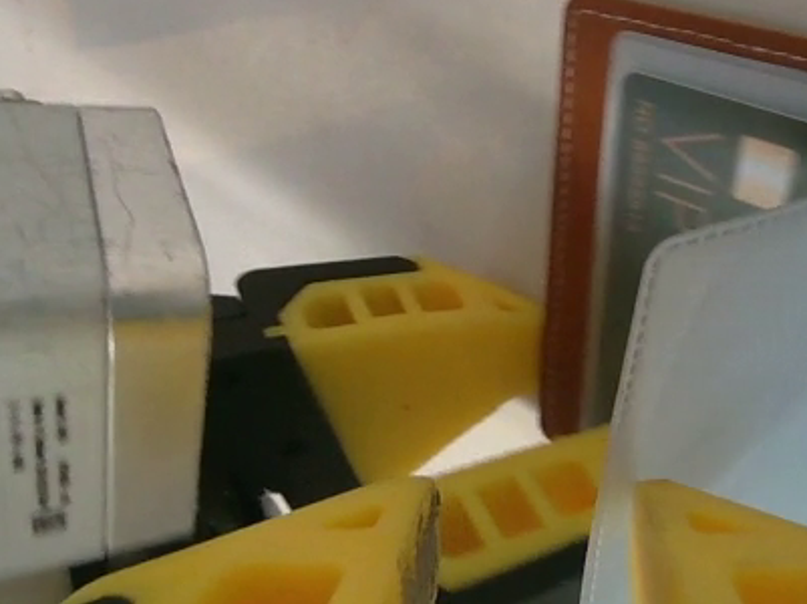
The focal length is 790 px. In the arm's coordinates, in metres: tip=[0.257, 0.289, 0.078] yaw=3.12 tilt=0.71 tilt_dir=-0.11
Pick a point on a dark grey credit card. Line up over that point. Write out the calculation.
Dark grey credit card: pixel (703, 158)
Where the gripper would land: (775, 307)
Gap right in the picture ≈ -0.013 m
Gap up in the picture ≈ 0.027 m
Picture right, in the arm's axes = (cos(yaw), sin(yaw)) = (cos(3.12), sin(3.12)) = (-1.000, 0.022)
Picture up, in the arm's axes = (-sin(yaw), cos(yaw)) = (-0.022, -1.000)
Move = gap right · picture right + gap up · picture up = -0.013 · (-1.000, 0.022) + 0.027 · (-0.022, -1.000) = (0.012, -0.027) m
New position = tip + move = (0.257, 0.289) + (0.012, -0.027) = (0.269, 0.262) m
Length of the move = √(0.012² + (-0.027)²) = 0.030 m
Lined up to begin with (within 0.02 m)? 0.030 ≥ 0.02, so no
